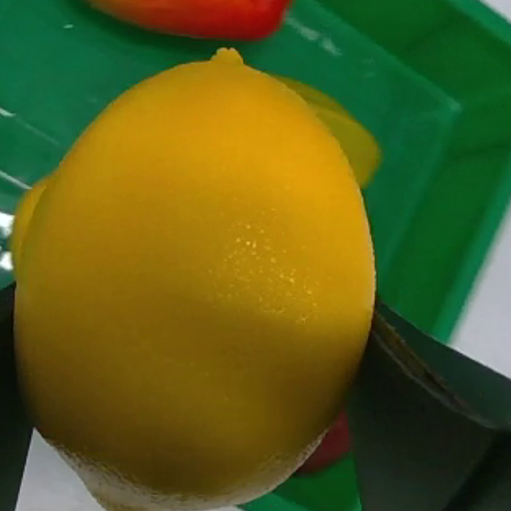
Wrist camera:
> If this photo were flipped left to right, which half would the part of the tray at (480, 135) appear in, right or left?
Left.
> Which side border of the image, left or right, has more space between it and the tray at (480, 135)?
Left.
